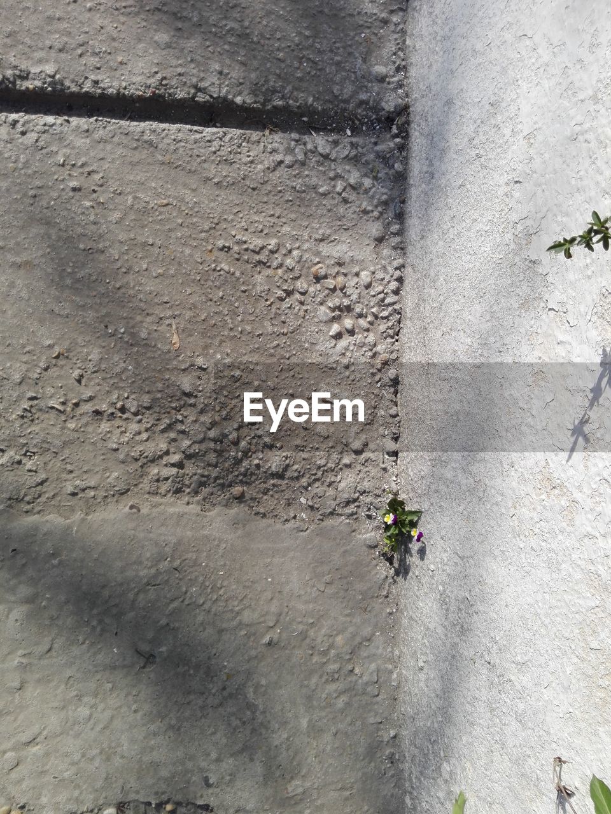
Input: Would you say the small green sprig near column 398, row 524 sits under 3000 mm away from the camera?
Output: Yes
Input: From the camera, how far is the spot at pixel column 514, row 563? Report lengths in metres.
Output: The range from the camera to the spot at pixel column 514, row 563 is 0.987 m.
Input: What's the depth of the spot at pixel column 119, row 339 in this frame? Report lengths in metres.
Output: From where the picture was taken, the spot at pixel column 119, row 339 is about 1.218 m away.
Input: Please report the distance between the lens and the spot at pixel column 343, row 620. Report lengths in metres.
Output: Looking through the camera, the spot at pixel column 343, row 620 is about 1.234 m away.
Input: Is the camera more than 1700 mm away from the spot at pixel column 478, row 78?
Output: No
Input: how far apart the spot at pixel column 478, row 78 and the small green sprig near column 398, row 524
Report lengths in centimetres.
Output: A straight line from the spot at pixel column 478, row 78 to the small green sprig near column 398, row 524 would be 64.0 cm long.
